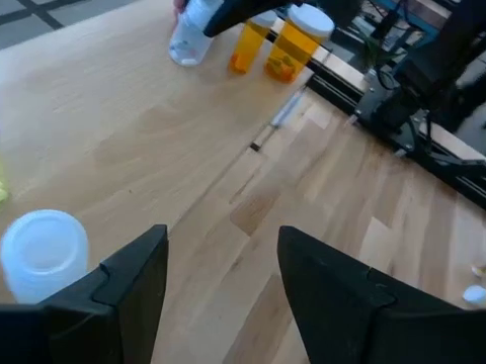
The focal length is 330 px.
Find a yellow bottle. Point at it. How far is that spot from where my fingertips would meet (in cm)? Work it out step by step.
Where the fingertips would meet: at (230, 242), depth ≈ 11.0 cm
Yellow bottle: at (309, 26), depth ≈ 30.5 cm
Ahead = object depth − fingertip depth = 30.5 − 11.0 = 19.5 cm
Right of the fingertips ≈ 9.3 cm
Down from the fingertips ≈ -16.8 cm
Distance = √(ahead² + right² + down²) = √(19.5² + 9.3² + (-16.8)²) = 27.4 cm
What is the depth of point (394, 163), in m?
0.595
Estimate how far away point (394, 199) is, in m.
0.537
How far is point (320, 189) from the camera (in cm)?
49.7
